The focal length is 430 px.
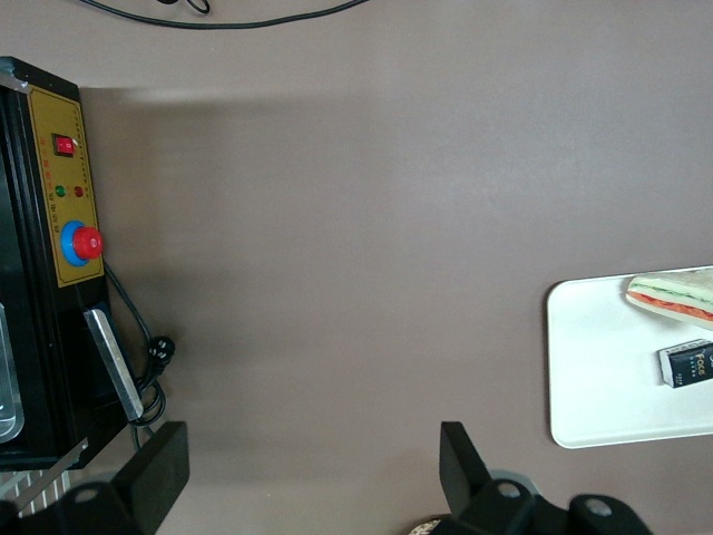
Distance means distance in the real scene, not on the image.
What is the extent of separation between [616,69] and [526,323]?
362 millimetres

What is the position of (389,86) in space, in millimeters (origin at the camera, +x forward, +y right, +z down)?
(564, 39, -245)

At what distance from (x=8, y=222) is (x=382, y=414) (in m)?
0.503

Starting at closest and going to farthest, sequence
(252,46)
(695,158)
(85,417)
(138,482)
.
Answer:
(138,482), (85,417), (252,46), (695,158)

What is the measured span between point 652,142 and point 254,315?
59.8cm

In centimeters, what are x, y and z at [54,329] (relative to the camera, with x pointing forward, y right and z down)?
(46.0, -32.8, 6.0)

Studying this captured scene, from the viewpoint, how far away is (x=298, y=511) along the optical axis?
64.9cm

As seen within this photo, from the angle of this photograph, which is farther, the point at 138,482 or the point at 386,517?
the point at 386,517

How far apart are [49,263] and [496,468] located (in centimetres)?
65.3

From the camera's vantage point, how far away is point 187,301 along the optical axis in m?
0.593

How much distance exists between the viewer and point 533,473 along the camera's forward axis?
25.89 inches

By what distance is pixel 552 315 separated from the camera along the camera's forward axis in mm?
612

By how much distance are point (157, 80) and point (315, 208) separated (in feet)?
0.848

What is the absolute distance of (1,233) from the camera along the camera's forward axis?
0.364 metres

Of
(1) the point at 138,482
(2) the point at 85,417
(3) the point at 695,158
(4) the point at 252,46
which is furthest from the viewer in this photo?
(3) the point at 695,158

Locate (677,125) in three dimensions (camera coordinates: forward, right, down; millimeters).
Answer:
(587, 435, -202)

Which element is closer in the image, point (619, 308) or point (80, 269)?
point (80, 269)

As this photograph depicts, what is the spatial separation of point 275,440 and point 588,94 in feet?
2.135

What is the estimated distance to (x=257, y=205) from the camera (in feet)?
1.900

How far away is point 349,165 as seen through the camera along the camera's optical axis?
0.578 meters

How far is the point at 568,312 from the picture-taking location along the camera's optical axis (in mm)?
614

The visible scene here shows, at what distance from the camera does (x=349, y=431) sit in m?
0.636
